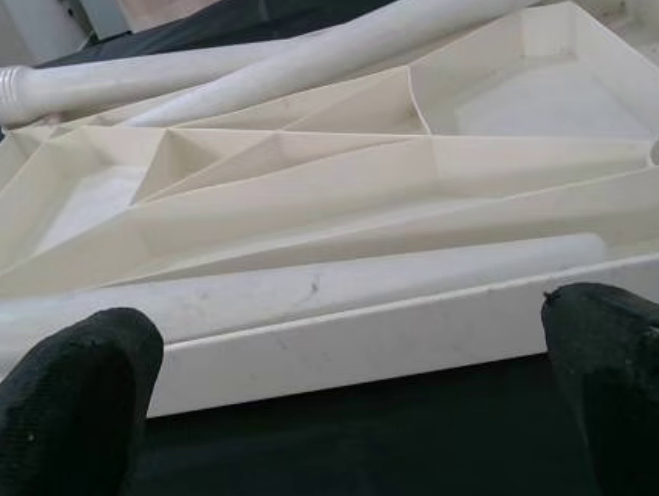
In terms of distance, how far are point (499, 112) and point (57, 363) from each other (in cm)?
33.8

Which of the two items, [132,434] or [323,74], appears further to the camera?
[323,74]

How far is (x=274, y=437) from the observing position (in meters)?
0.235

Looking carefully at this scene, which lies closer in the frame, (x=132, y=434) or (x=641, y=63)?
(x=132, y=434)

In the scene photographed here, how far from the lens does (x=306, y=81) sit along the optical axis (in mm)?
449

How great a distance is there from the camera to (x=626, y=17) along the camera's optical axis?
42.2cm

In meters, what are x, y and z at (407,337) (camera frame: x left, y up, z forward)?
(-0.029, -0.033, 0.232)

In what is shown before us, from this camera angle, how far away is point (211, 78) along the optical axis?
48.3 cm

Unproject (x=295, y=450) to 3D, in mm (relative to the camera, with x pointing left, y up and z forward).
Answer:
(12, -74, 227)

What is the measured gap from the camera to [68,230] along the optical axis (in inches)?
15.36

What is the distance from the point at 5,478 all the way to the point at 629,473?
71mm

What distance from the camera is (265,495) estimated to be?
0.216 m

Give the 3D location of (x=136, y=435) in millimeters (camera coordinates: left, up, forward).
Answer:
(27, -27, 88)

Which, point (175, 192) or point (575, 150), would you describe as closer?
point (575, 150)

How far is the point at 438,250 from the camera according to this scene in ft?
0.807

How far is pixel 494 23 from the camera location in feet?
1.389

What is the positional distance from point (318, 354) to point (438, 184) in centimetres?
12.3

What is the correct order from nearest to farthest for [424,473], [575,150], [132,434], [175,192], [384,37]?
[132,434]
[424,473]
[575,150]
[175,192]
[384,37]

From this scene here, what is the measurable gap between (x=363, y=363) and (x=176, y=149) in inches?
9.25

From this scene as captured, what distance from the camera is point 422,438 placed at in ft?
0.718

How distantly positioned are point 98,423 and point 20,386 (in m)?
0.010

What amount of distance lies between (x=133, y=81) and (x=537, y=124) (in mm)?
312

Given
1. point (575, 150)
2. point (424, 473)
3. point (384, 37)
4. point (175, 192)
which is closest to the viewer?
point (424, 473)
